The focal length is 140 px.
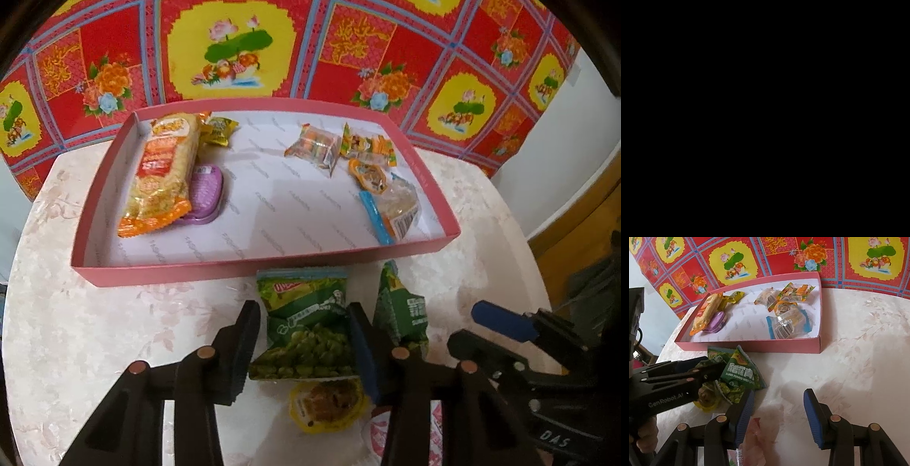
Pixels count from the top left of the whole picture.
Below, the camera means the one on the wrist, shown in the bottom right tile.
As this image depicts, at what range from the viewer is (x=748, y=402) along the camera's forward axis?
0.101 metres

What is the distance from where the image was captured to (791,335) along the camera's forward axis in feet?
0.582

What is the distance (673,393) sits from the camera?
8.7cm

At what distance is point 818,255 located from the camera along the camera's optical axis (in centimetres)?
19.4

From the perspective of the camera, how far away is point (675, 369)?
0.159m

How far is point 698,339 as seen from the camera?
26.4 centimetres

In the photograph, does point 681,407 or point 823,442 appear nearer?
point 823,442

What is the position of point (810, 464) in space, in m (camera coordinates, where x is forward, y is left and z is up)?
(0.097, -0.038, -0.110)

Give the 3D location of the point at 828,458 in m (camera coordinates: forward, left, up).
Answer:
(0.095, -0.055, -0.103)

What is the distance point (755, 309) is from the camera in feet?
0.835

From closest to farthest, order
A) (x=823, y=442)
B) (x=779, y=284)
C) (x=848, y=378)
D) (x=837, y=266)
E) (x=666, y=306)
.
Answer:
1. (x=823, y=442)
2. (x=848, y=378)
3. (x=837, y=266)
4. (x=779, y=284)
5. (x=666, y=306)

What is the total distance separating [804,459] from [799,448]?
14mm

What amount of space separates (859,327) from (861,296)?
0.285 feet

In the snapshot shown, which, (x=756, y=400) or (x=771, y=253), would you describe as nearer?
(x=756, y=400)

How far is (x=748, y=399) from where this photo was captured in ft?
0.329

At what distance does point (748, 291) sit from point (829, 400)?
284mm

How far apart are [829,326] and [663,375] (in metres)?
0.243
